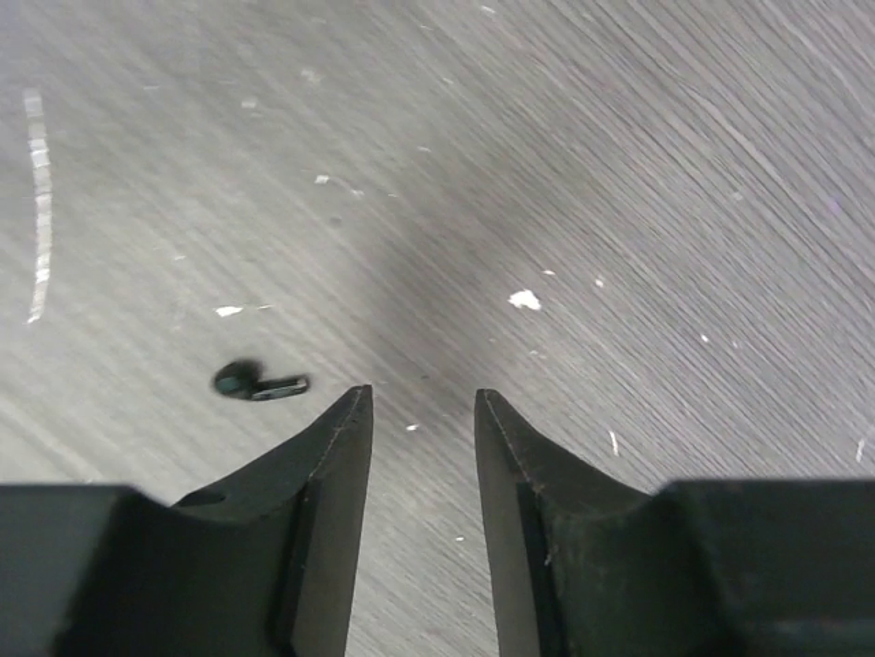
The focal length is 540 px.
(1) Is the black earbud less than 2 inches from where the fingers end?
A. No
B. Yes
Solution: A
